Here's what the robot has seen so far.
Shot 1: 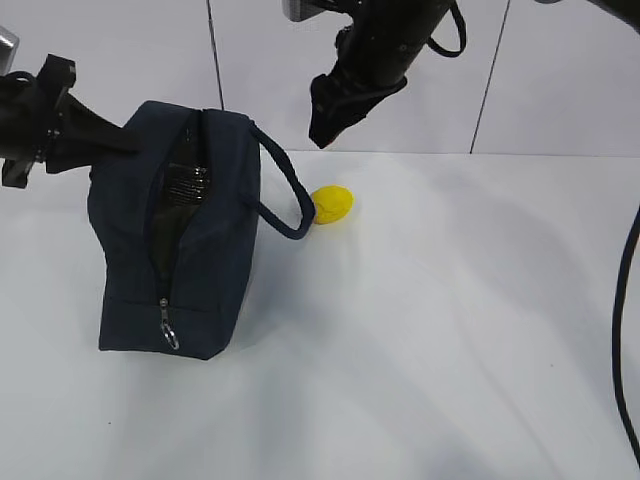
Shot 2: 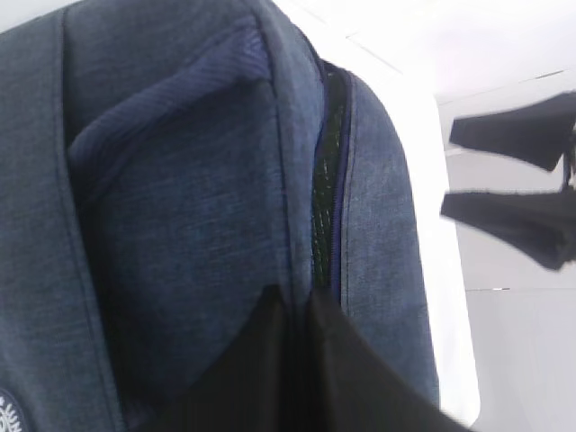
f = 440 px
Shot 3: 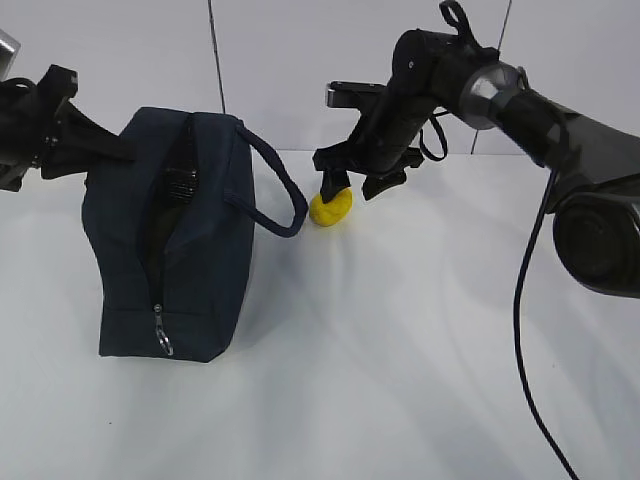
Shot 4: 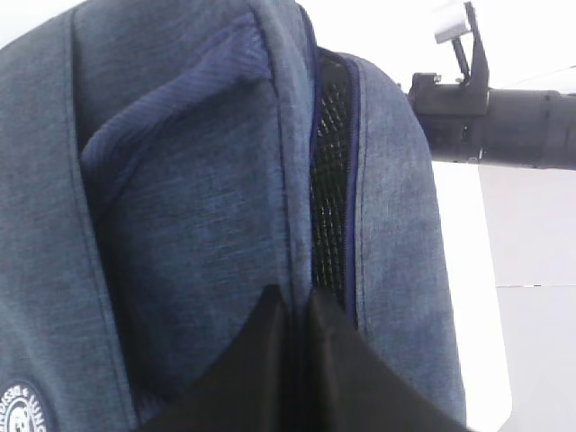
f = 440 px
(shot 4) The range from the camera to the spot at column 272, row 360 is 8.2 cm.
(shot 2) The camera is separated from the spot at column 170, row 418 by 6.4 cm.
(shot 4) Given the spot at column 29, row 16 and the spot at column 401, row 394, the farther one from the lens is the spot at column 29, row 16.
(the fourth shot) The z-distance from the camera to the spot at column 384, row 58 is 60.4 cm.
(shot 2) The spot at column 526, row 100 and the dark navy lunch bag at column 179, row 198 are 86.6 cm apart.
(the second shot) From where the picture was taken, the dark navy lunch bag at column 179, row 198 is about 11.6 cm away.
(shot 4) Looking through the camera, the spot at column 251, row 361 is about 8.1 cm away.
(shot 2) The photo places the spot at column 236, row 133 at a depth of 11.0 cm.
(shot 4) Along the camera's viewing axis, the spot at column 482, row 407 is 68.1 cm out.
